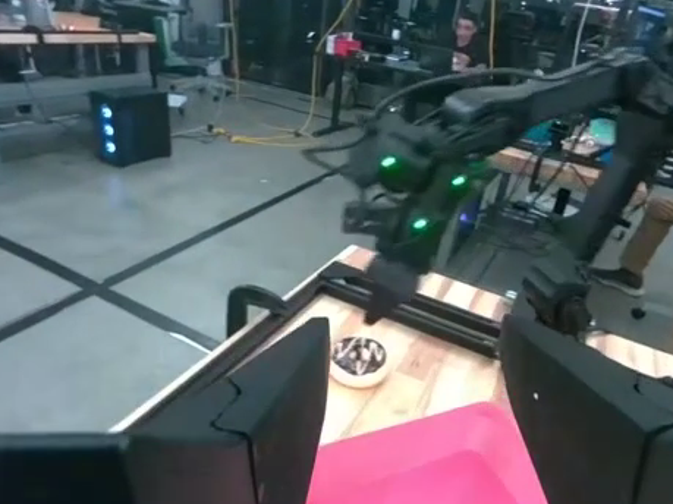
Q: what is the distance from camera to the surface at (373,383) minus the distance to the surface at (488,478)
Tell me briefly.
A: 0.12 metres more distance.
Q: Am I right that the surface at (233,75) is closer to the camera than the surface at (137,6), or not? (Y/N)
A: N
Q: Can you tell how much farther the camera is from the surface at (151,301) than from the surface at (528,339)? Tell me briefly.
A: by 2.18 metres
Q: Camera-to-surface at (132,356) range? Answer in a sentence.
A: It's about 1.93 metres away.
